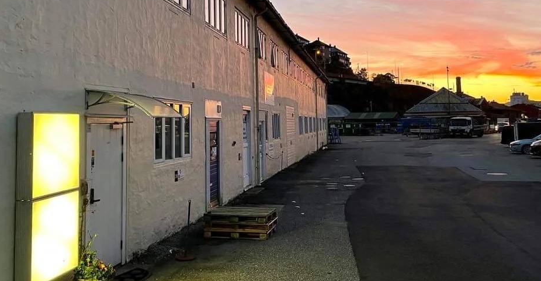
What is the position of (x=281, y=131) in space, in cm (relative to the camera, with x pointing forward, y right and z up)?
(2217, 50, 40)

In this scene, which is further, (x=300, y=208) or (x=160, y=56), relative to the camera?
(x=300, y=208)

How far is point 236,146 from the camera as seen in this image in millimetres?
13951

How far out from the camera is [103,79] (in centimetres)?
654

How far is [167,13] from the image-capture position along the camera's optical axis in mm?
8884

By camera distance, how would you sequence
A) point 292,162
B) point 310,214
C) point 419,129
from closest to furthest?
point 310,214
point 292,162
point 419,129

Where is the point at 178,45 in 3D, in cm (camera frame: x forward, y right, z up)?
(933, -177, 183)

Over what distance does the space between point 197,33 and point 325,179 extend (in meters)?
9.91

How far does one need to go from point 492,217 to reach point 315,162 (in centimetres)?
1647

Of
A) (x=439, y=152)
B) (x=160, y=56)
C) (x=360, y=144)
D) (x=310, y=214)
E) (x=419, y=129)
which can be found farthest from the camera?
(x=419, y=129)

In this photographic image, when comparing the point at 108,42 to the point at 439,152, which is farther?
the point at 439,152

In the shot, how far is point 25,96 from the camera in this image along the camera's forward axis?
500 cm

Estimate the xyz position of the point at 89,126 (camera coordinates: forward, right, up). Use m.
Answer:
(6.28, -2.35, 0.18)

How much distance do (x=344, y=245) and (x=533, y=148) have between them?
24675 millimetres

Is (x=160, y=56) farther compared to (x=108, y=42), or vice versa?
(x=160, y=56)

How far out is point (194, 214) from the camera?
34.4 ft

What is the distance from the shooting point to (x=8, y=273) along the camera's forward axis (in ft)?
15.7

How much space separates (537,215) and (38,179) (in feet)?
34.3

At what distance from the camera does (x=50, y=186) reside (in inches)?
199

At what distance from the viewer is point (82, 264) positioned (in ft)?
18.5

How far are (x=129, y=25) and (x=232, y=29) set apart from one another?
6.48 metres

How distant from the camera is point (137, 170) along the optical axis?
7.60 meters

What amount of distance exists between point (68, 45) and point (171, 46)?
3.34 m
